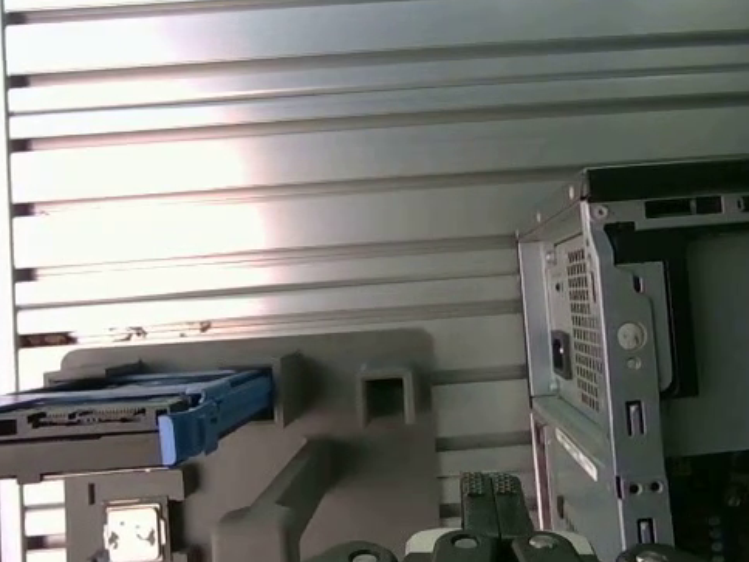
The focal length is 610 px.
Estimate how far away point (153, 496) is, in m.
0.346
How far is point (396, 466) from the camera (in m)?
0.364
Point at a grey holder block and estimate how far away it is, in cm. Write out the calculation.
Pixel: (257, 538)
Edges: (255, 500), (299, 548)
Size in the image = √((299 - 255)² + (548 - 500)²) = 65 px
Actual size ≈ 2.5 cm
Depth = focal length × actual size / size in the image = 610 × 2.5 / 65 = 23.5 cm
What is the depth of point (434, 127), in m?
0.380
